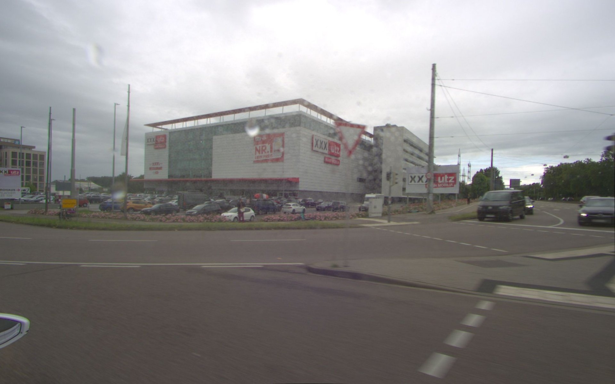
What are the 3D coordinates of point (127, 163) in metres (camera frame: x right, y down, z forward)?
(-14.89, -2.73, 25.96)

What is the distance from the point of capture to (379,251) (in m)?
9.56

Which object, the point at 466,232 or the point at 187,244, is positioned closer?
the point at 187,244

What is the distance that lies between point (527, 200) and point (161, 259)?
29.7m

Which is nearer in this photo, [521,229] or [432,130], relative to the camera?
[521,229]

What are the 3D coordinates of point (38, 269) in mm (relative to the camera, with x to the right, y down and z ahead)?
(-6025, 1542, 7023)

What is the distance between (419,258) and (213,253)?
5.84 metres

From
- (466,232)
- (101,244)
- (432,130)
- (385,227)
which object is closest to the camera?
(101,244)

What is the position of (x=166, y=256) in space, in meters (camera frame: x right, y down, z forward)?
(-3.91, 1.57, 8.69)

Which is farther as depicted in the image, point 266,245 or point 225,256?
point 266,245

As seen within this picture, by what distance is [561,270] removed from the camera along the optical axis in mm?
6738

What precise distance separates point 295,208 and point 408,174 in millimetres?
20323

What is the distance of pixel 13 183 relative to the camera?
45.4 metres

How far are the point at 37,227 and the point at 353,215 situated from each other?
21072 millimetres

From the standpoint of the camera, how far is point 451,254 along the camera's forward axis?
29.2 ft

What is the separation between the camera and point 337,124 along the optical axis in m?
6.57

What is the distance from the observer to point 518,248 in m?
9.87

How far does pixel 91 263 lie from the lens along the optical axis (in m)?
7.78

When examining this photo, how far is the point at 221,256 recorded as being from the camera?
867 centimetres

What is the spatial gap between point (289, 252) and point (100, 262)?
16.1ft

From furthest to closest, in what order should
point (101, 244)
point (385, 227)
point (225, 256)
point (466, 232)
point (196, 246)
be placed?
point (385, 227)
point (466, 232)
point (101, 244)
point (196, 246)
point (225, 256)

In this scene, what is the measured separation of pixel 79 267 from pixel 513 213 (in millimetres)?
22275

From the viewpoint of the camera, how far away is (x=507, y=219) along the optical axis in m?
19.6
